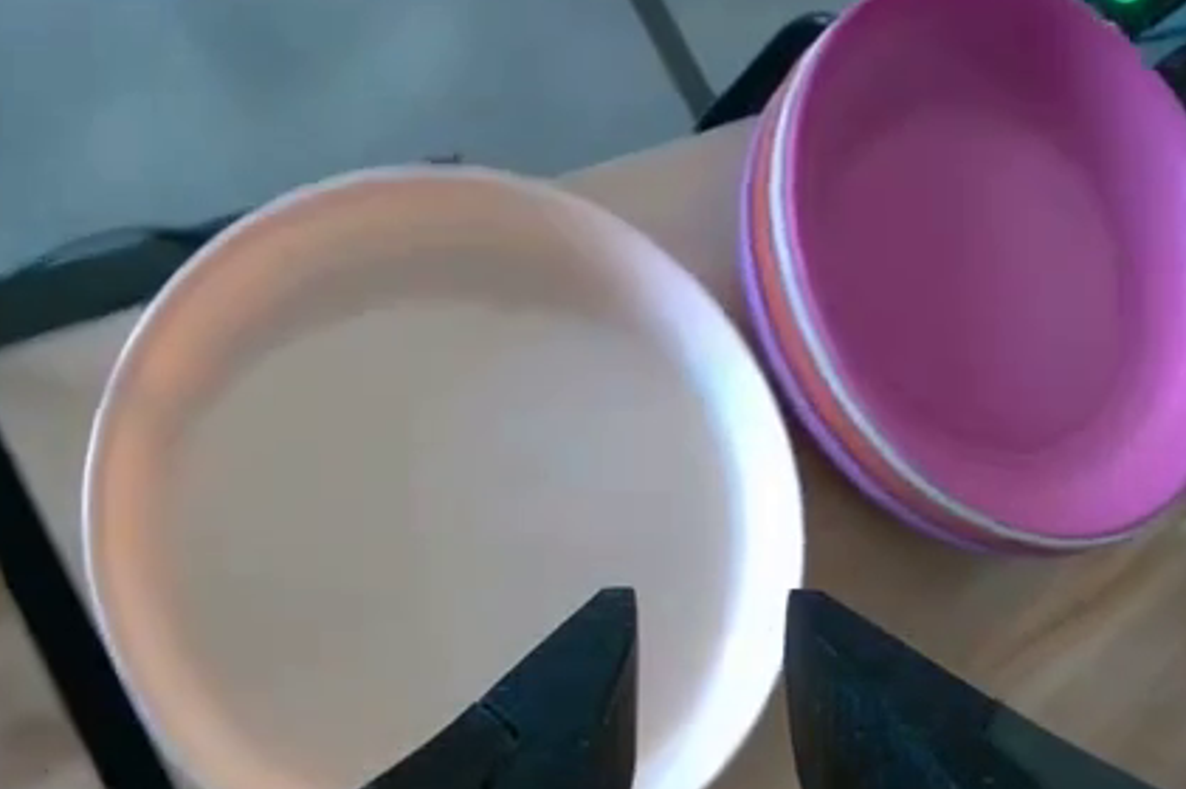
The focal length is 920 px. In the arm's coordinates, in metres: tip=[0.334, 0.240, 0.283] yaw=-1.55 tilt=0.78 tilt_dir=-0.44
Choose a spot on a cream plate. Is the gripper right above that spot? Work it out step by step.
Cream plate: pixel (438, 480)
Going straight down, the gripper lands at: (457, 713)
Error right in the picture ≈ -0.010 m
Error up in the picture ≈ 0.060 m
Picture right, in the arm's axes = (cos(yaw), sin(yaw)) = (cos(-1.55), sin(-1.55)) = (0.021, -1.000)
Picture up, in the arm's axes = (-sin(yaw), cos(yaw)) = (1.000, 0.021)
Move = error right · picture right + error up · picture up = -0.010 · (0.021, -1.000) + 0.060 · (1.000, 0.021) = (0.060, 0.011) m
Target = tip + move = (0.334, 0.240) + (0.060, 0.011) = (0.394, 0.251) m
Length of the move = √(0.060² + 0.011²) = 0.061 m
Lined up (within 0.02 m)? 0.061 ≥ 0.02, so no
